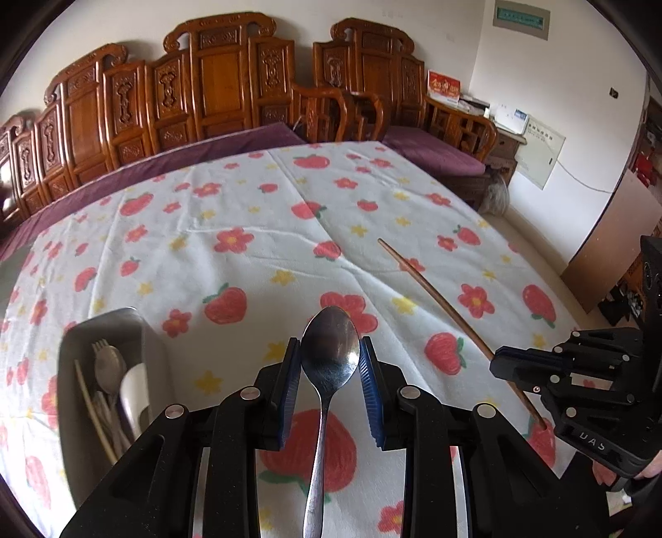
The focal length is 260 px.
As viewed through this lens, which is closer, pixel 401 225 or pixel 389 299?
pixel 389 299

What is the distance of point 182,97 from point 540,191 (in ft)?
6.765

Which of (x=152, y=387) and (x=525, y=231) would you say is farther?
(x=525, y=231)

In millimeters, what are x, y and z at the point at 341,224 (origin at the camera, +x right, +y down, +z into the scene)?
(15, -83, 363)

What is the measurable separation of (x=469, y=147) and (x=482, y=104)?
24.90 inches

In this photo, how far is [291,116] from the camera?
3.294ft

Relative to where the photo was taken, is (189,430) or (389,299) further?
(389,299)

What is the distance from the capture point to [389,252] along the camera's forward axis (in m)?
0.333

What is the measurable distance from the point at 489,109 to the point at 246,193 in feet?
6.041

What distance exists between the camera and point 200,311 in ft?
0.811

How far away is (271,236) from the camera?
1.099 feet

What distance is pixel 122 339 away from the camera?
191mm

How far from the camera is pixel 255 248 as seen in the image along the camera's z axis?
316mm

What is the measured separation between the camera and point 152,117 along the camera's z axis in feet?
2.400

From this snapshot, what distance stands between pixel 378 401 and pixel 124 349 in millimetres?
263

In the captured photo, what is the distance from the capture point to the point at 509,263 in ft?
1.153

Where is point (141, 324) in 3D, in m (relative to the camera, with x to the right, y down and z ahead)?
(-0.176, 0.040, 0.187)

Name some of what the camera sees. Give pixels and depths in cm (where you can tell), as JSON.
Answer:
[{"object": "white cloth", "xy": [256, 257], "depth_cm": 30.7}, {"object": "metal spoon", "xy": [329, 352], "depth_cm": 12.3}, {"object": "fork", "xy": [99, 346]}]
